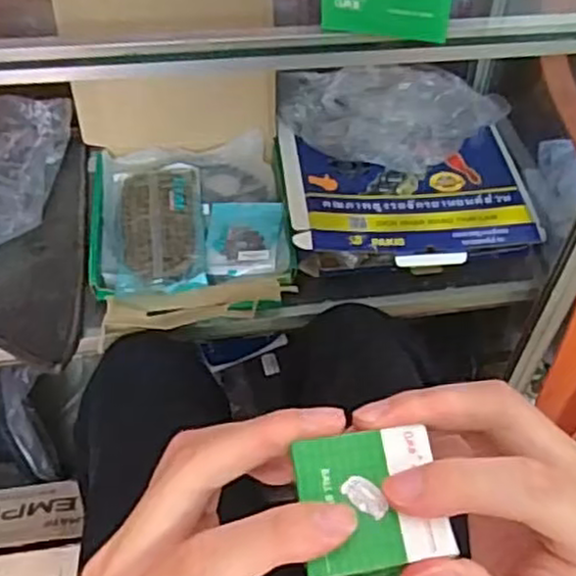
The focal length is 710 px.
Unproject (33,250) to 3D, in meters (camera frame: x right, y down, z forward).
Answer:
(-0.288, -0.044, 0.853)

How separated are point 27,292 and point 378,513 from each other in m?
0.675

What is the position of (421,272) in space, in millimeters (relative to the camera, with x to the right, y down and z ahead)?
(160, -18, 835)

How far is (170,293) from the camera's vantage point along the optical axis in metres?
0.800

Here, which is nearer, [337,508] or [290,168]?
[337,508]

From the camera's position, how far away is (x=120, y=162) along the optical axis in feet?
3.021

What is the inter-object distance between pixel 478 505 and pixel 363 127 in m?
0.693

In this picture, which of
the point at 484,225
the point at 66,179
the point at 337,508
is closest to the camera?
the point at 337,508

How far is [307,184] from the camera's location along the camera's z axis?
849 millimetres

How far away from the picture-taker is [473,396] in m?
0.235

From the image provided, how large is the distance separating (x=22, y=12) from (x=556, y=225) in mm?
726

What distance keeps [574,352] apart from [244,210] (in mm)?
450

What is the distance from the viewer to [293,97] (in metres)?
0.887

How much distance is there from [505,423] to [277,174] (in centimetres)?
69.6

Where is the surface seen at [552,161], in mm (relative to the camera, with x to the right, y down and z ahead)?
(377, -181, 971)

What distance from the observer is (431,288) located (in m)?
0.838

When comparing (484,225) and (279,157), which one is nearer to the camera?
(484,225)

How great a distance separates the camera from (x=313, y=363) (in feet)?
2.372

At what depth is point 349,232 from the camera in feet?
2.612

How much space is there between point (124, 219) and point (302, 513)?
2.299ft

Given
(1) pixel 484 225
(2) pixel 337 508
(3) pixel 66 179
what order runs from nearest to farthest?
(2) pixel 337 508 < (1) pixel 484 225 < (3) pixel 66 179

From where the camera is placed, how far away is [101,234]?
0.867 meters
